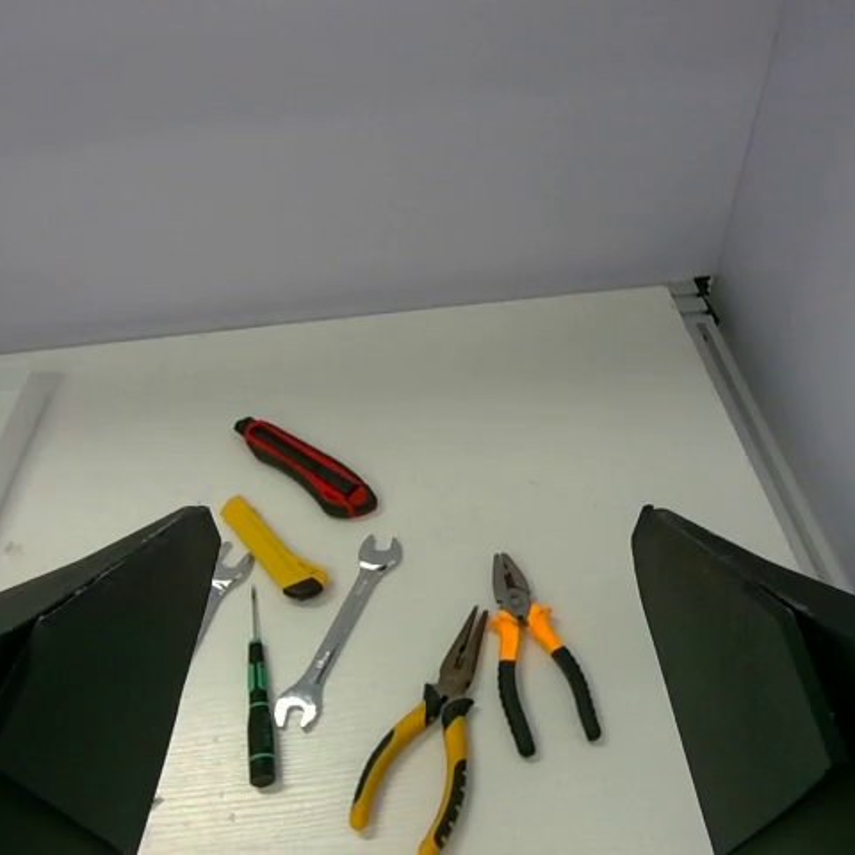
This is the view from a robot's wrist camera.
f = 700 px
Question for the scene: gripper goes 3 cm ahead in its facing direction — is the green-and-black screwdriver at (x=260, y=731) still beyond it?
yes
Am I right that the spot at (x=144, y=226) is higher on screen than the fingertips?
Yes.
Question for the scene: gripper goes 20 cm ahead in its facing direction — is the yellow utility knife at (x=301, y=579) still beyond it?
no
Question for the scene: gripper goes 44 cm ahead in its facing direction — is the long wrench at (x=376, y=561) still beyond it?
no
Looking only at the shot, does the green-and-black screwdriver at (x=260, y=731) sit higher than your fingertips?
No.
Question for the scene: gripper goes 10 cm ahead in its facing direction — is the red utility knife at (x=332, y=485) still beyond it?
yes
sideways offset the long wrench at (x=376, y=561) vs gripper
Around 1.3 in to the left.
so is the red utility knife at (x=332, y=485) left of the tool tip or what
yes
